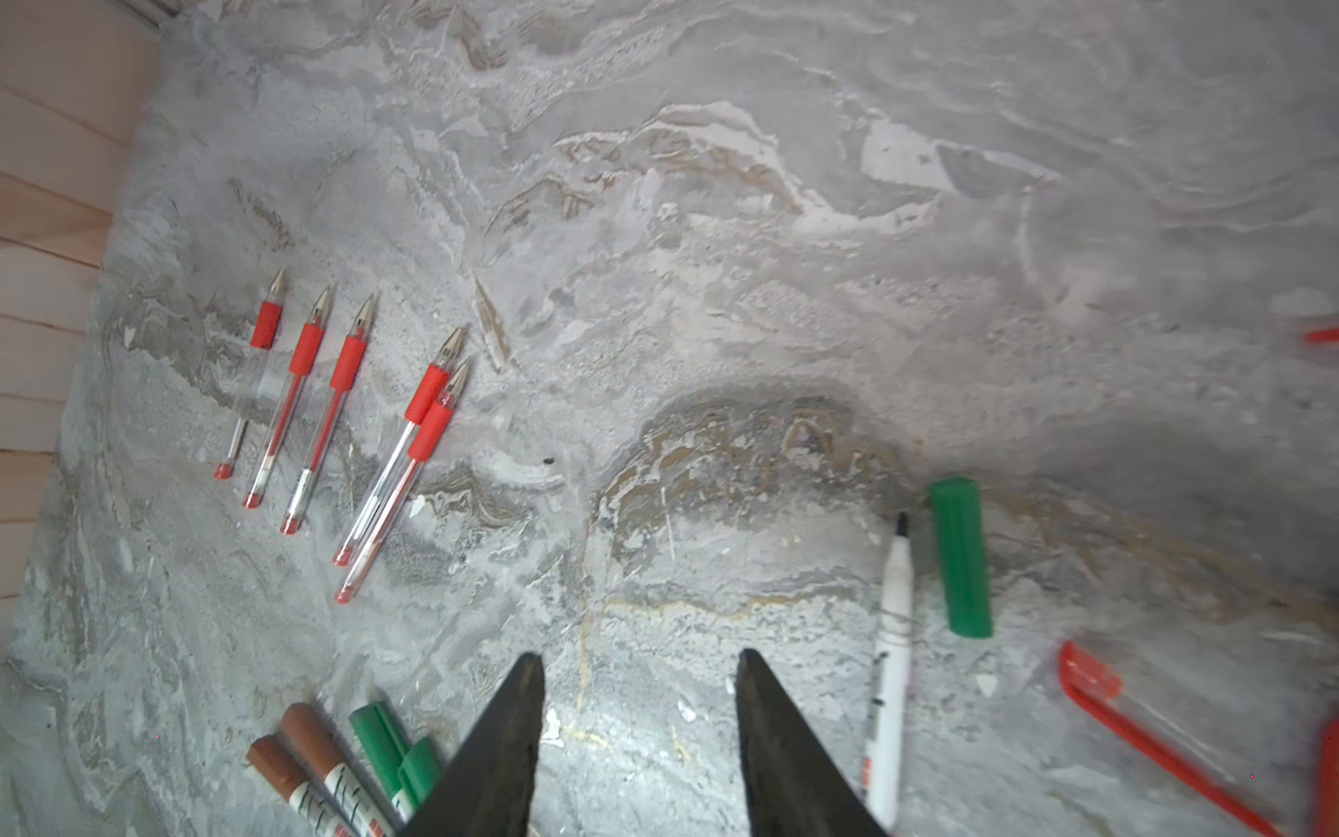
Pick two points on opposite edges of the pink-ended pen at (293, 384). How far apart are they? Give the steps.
Physical size: about 14.0 cm
Edge pixels: (250, 509), (328, 288)
Apparent size = sqrt((328 - 250)^2 + (509 - 288)^2) = 234 px
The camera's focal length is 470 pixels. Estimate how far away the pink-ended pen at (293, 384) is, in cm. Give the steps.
Distance = focal length * physical size / apparent size = 470 * 14.0 / 234 = 28.1 cm
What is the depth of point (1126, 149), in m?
0.141
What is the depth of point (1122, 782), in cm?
12.3
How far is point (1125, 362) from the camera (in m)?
0.135
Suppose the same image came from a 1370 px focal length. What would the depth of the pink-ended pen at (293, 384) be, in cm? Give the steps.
Distance = focal length * physical size / apparent size = 1370 * 14.0 / 234 = 82.0 cm
